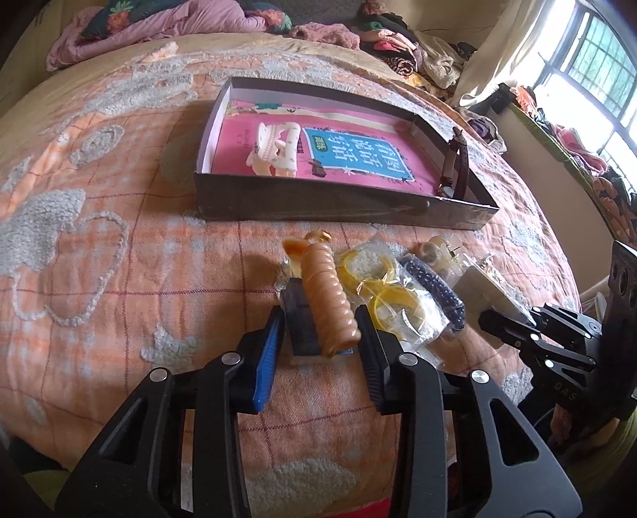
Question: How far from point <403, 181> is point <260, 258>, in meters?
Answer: 0.183 m.

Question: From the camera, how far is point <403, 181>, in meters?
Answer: 0.252 m.

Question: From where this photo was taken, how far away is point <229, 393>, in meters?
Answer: 0.065 m.

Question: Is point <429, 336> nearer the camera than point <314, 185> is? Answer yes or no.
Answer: Yes.

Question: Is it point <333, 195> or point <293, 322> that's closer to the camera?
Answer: Point <293, 322>.

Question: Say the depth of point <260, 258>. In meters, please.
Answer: 0.155 m.

